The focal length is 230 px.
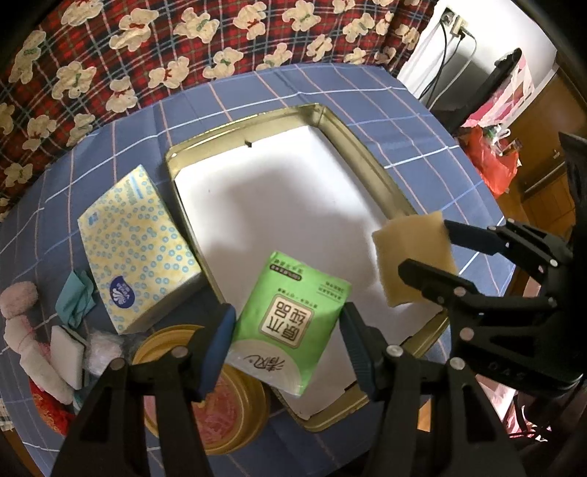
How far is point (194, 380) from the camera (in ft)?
0.212

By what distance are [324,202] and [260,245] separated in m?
0.084

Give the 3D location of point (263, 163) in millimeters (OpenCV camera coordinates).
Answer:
(-26, -98, 238)

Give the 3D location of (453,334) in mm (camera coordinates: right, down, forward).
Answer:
(77, 39, 77)

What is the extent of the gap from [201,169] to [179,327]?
0.167m

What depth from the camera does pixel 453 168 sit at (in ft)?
1.011

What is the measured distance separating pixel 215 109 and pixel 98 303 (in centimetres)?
30.4

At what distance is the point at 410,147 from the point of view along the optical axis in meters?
0.303

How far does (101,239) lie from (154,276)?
0.069m

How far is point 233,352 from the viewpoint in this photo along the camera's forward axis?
0.103 m

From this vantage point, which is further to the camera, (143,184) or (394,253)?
(143,184)

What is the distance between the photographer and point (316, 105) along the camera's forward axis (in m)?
0.228

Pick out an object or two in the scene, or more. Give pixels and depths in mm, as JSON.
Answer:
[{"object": "yellow dotted tissue box", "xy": [135, 250], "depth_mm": 147}, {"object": "round tin lid", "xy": [234, 414], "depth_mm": 123}, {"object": "blue checked tablecloth", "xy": [421, 121], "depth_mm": 338}, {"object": "metal tray", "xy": [368, 157], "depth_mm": 216}, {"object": "green tissue pack", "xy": [289, 323], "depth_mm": 106}]

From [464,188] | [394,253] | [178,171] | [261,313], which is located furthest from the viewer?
[464,188]

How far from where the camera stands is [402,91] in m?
0.369

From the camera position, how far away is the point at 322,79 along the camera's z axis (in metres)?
0.335

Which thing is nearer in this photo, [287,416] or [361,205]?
[287,416]

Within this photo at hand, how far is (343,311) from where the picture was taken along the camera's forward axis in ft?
0.354
